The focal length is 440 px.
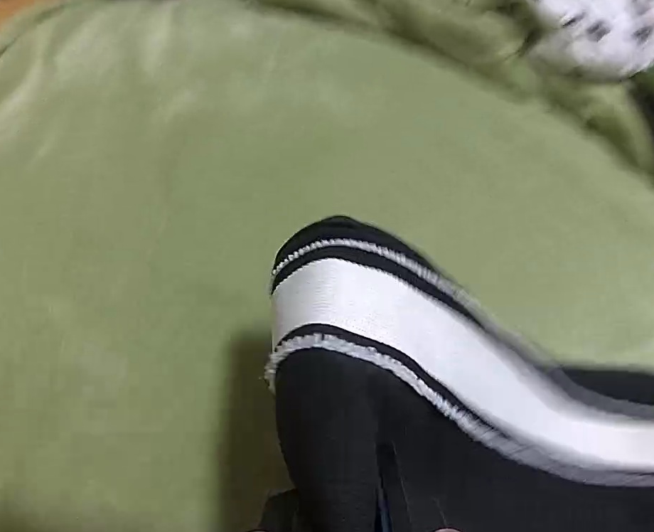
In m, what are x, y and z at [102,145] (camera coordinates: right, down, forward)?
(-0.148, -0.086, 0.259)

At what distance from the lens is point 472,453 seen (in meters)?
0.151

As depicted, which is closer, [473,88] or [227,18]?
[227,18]

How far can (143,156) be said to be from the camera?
0.855 ft

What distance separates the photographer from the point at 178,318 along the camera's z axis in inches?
7.47

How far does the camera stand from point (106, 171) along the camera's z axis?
0.243 m

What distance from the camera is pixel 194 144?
0.282 m

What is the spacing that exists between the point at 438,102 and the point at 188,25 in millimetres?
294

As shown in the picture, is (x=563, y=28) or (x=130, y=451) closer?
(x=130, y=451)

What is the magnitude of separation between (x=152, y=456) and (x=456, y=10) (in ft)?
2.085

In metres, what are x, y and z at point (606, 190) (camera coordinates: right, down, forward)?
(0.346, -0.111, 0.469)

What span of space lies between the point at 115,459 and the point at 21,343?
0.232ft

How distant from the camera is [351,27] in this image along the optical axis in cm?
56.3

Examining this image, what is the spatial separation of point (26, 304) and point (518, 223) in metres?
0.337

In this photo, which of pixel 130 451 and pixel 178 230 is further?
pixel 178 230

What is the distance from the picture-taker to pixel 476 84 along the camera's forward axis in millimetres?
550

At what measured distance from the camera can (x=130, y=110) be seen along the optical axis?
0.959 ft
